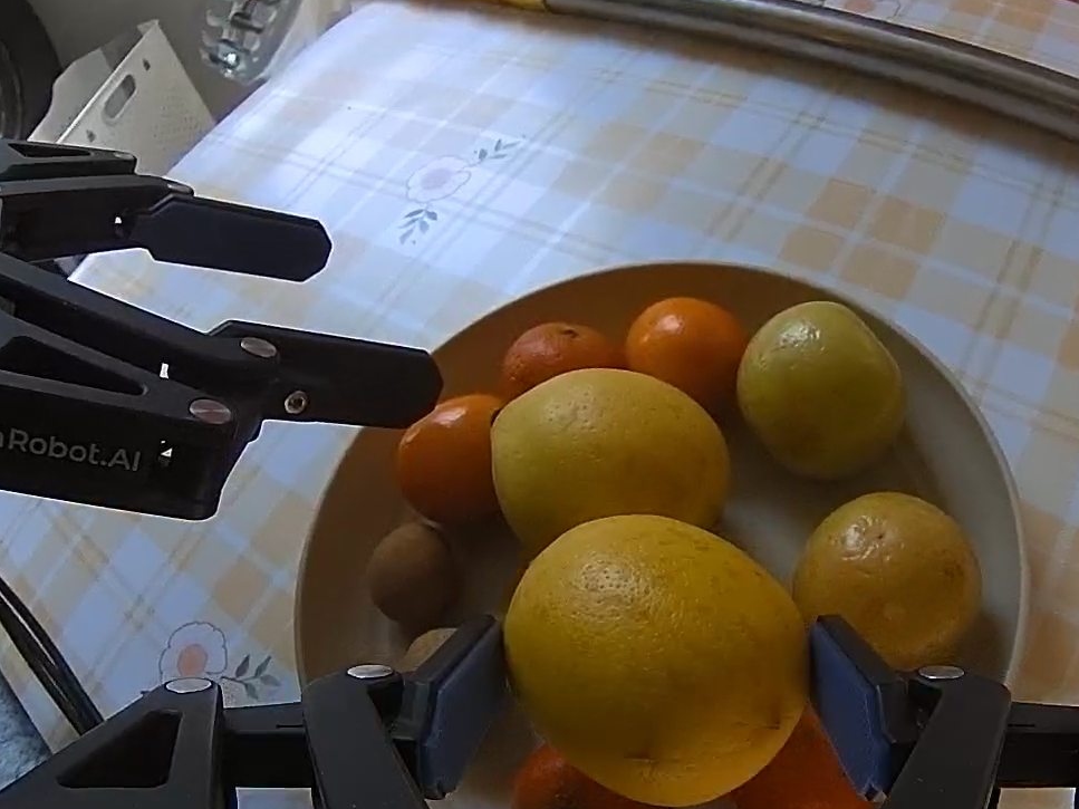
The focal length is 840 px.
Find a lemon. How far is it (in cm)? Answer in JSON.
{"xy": [654, 653], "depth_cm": 12.0}
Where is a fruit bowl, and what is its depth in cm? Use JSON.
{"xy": [946, 456], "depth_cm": 22.2}
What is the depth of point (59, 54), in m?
1.082
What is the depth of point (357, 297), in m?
0.323
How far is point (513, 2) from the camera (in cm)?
42.8
